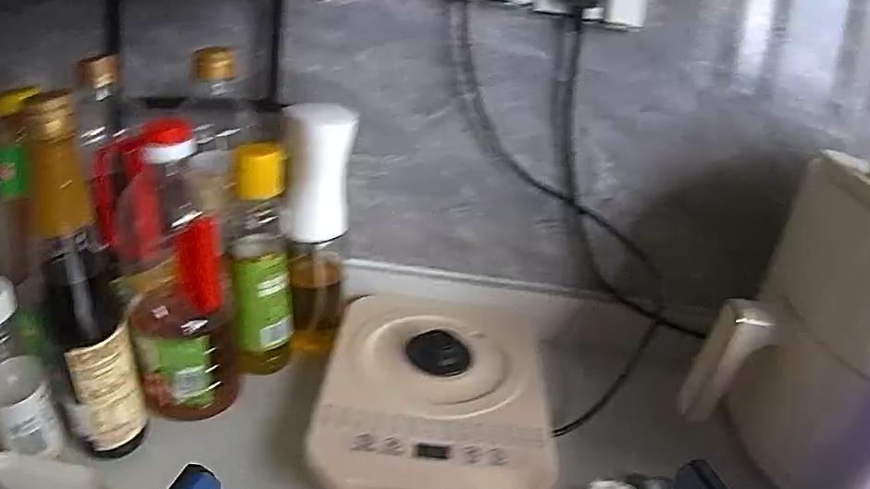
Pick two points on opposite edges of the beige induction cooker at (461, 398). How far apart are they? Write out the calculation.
Real size ~ 17.1 cm
Edges: (319, 398), (545, 398)
Apparent size = 545 - 319 = 226 px
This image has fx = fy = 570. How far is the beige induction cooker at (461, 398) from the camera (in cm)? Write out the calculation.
Distance = focal length * real size / apparent size = 570 * 17.1 / 226 = 43.1 cm
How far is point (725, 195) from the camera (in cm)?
48.3
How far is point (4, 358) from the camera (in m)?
0.288
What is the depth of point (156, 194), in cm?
32.0
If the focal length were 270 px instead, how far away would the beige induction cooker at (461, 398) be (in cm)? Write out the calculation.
Distance = focal length * real size / apparent size = 270 * 17.1 / 226 = 20.4 cm
